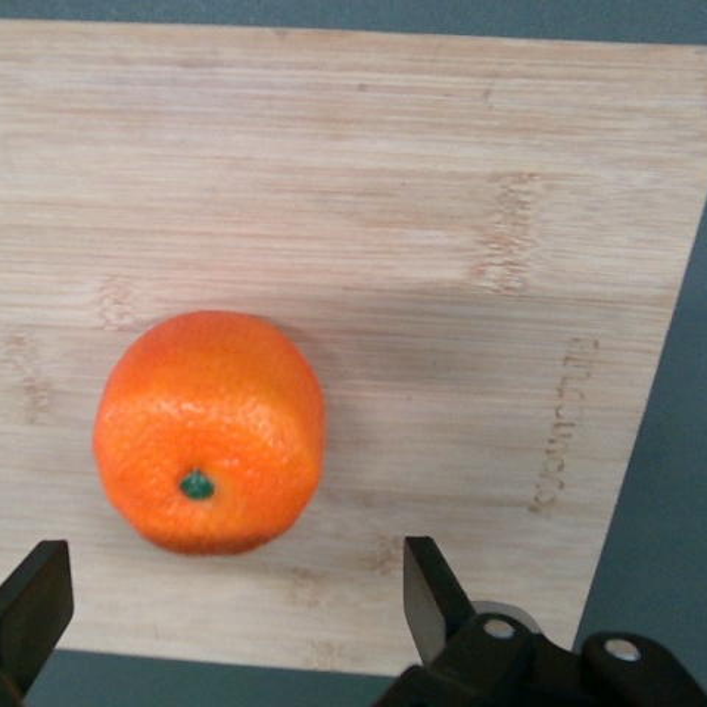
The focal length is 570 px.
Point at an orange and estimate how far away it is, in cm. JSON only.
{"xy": [209, 430], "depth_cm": 14.3}
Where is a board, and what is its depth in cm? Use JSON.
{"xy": [391, 221], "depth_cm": 17.5}
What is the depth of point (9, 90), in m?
0.17
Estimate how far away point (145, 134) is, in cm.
17.1
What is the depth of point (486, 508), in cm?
20.8
